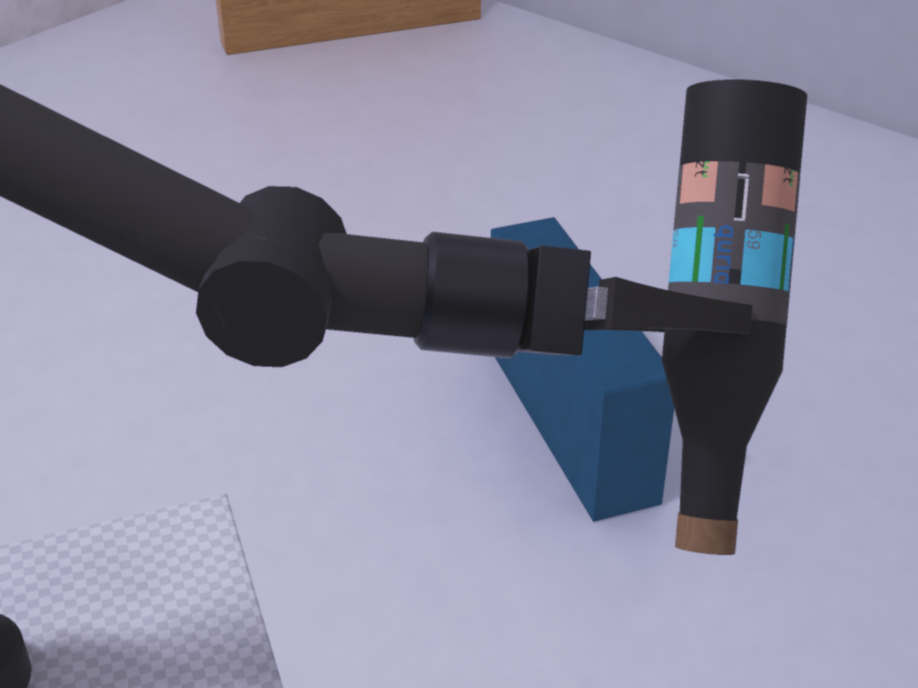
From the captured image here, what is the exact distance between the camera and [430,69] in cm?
327.5

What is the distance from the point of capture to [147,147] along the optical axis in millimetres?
2952

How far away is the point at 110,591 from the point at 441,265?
1.590 feet

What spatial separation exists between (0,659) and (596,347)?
3.921 ft

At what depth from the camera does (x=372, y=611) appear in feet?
6.098

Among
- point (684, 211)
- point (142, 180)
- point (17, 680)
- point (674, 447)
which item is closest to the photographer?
point (142, 180)

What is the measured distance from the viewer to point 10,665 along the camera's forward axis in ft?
2.825

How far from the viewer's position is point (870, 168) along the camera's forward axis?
9.416 feet

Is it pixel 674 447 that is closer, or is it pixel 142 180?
pixel 142 180

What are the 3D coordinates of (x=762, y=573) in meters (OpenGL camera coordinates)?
(0.448, -0.339, -1.914)

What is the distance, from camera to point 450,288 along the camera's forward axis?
60.2 centimetres

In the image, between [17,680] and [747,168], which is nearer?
[747,168]

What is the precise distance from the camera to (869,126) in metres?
3.027

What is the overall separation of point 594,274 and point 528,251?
1469 millimetres

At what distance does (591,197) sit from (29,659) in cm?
203.9

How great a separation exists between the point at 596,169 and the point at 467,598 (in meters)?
1.280

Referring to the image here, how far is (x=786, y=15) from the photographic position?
3.051 m

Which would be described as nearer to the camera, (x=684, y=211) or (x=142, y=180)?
(x=142, y=180)

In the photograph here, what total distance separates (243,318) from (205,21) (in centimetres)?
310.1

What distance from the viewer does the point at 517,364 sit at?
7.218 feet

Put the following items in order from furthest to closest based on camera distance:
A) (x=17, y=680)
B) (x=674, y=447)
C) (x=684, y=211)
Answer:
(x=674, y=447) → (x=17, y=680) → (x=684, y=211)

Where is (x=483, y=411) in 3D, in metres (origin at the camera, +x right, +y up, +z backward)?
(0.042, -0.115, -2.211)

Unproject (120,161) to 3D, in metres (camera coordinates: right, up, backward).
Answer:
(-0.154, 0.084, -0.592)
